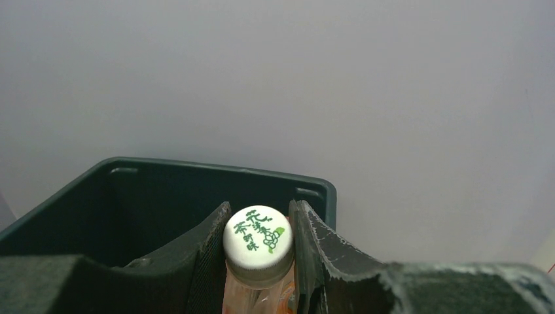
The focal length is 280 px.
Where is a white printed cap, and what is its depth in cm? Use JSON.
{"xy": [259, 250], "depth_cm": 10.4}
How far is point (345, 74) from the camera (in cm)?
34.0
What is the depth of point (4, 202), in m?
0.448
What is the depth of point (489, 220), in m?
0.450
